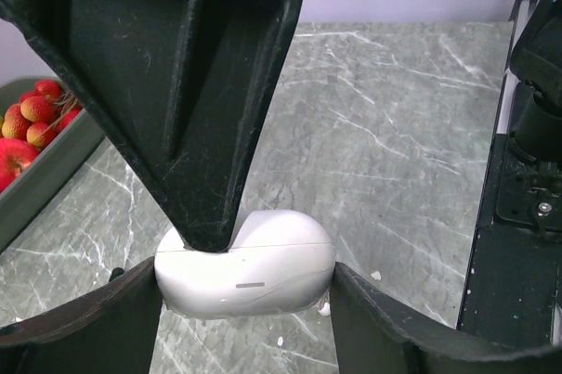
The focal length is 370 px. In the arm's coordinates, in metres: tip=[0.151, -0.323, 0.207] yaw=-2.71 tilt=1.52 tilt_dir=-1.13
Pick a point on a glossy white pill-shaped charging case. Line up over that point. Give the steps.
Glossy white pill-shaped charging case: at (247, 264)
Spot straight below the gripper: (249, 268)
Gap right in the picture ≈ 0.006 m
Gap up in the picture ≈ -0.011 m
Picture right, in the arm's axes = (cos(yaw), sin(yaw)) = (cos(-2.71), sin(-2.71)) = (-0.908, -0.418)
Picture up, in the arm's axes = (-sin(yaw), cos(yaw)) = (0.418, -0.908)
Move = gap right × picture right + gap up × picture up = 0.006 × (-0.908, -0.418) + (-0.011) × (0.418, -0.908) = (-0.010, 0.007) m
Goal = tip + move = (0.151, -0.323) + (-0.010, 0.007) = (0.141, -0.316) m
Length of the move = √((-0.010)² + 0.007²) = 0.012 m
Lined up before the move (within 0.02 m)? 0.012 < 0.02, so yes
